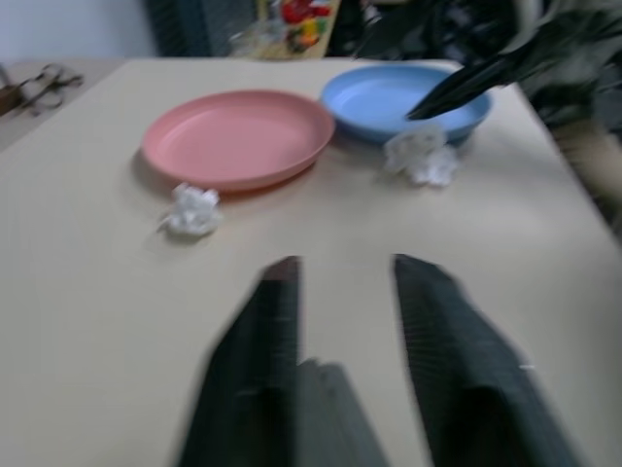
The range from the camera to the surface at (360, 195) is 13.2 inches.
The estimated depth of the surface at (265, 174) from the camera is 12.7 inches.
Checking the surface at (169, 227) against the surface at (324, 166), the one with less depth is the surface at (169, 227).
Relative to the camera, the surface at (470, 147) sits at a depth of 15.3 inches.
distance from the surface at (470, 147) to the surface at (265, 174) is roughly 8.5 inches
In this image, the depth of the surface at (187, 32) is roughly 38.2 inches.
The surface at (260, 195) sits 13.4 inches from the camera.
